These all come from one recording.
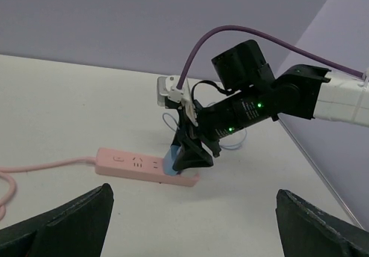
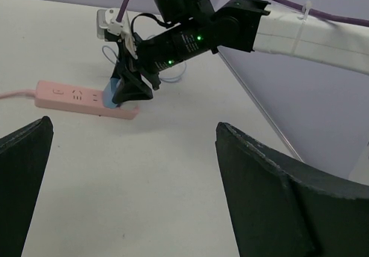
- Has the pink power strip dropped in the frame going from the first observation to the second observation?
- no
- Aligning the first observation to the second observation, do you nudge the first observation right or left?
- left
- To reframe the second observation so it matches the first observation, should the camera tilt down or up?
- up
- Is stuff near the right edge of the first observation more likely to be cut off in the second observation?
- no
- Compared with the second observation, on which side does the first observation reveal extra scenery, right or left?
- left
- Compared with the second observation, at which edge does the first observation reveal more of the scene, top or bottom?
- top
